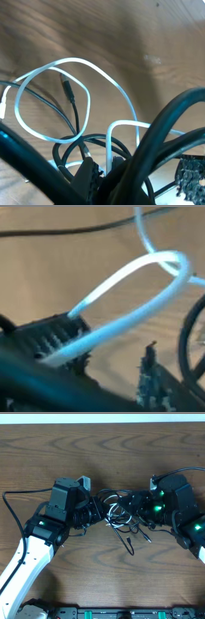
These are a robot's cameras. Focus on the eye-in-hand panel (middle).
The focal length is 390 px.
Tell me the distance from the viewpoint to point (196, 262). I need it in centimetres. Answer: 32.9 cm
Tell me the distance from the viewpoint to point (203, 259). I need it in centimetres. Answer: 32.3 cm
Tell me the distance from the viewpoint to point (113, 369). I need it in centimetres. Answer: 46.1 cm
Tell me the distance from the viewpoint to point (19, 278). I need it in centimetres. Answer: 57.2 cm
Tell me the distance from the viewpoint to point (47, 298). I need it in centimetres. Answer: 53.0 cm
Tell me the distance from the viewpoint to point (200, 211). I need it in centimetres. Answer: 30.9 cm
